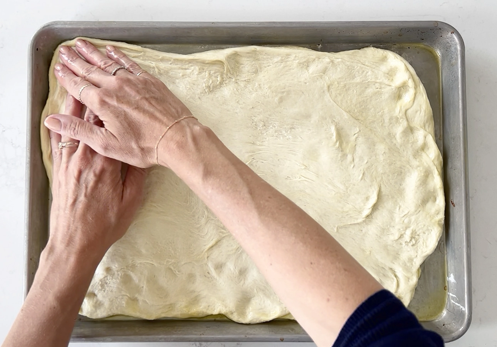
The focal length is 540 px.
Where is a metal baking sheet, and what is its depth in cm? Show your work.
Pixel: (323, 36)
Opposite edges: (27, 149), (466, 167)
Apparent size = √((466 − 27)² + (167 − 149)²) = 439 px
Actual size ≈ 47.2 cm
Distance = focal length × actual size ÷ apparent size = 540 × 47.2 ÷ 439 = 58.1 cm
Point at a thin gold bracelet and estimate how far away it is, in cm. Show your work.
Pixel: (166, 131)
Opposite edges: (155, 160), (185, 116)
Apparent size = √((185 − 155)² + (160 − 116)²) = 53 px
Actual size ≈ 4.9 cm
Distance = focal length × actual size ÷ apparent size = 540 × 4.9 ÷ 53 = 49.9 cm
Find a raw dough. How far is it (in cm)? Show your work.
Pixel: (294, 149)
Opposite edges: (95, 274), (428, 113)
Apparent size = √((428 − 95)² + (274 − 113)²) = 370 px
Actual size ≈ 39.1 cm
Distance = focal length × actual size ÷ apparent size = 540 × 39.1 ÷ 370 = 57.1 cm
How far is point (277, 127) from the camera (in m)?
0.576
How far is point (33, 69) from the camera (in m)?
0.562
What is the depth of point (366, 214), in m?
0.572
